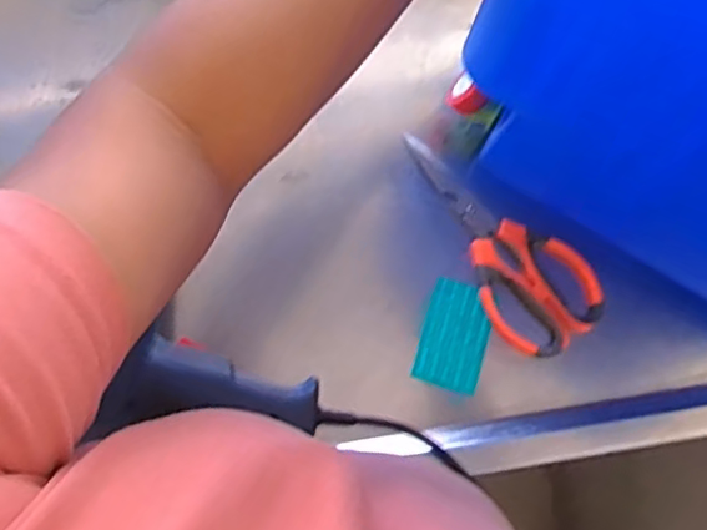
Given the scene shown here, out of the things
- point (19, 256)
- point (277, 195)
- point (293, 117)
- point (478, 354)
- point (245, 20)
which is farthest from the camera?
point (277, 195)

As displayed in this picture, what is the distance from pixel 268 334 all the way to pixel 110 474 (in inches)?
24.32

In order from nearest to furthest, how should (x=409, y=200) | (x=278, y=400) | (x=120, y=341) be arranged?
(x=120, y=341) < (x=278, y=400) < (x=409, y=200)

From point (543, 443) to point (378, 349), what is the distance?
36.7cm

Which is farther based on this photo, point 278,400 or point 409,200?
point 409,200

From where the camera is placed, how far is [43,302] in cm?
23.1

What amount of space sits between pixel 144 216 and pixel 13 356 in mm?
80

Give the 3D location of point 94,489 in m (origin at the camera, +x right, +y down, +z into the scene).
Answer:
(-0.080, 0.069, 0.221)

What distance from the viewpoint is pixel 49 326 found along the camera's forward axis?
22.9 cm

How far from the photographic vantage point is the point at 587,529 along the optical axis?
53.39 inches

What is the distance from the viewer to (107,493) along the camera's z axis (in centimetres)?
22.4

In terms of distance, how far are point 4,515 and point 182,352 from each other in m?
0.31

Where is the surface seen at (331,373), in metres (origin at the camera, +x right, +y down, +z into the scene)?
(-0.028, 0.131, 0.888)

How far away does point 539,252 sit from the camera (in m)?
0.58

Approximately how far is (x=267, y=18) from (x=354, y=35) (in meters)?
0.05

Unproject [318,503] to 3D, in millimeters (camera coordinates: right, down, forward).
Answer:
(-13, 87, 269)

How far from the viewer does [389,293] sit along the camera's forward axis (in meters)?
0.89

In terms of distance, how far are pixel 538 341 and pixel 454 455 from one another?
110 millimetres

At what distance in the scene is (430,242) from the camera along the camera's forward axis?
87.5cm

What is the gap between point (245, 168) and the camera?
13.66 inches

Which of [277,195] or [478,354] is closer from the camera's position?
[478,354]

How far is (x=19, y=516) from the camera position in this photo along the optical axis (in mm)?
196

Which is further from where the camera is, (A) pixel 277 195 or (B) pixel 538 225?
(A) pixel 277 195
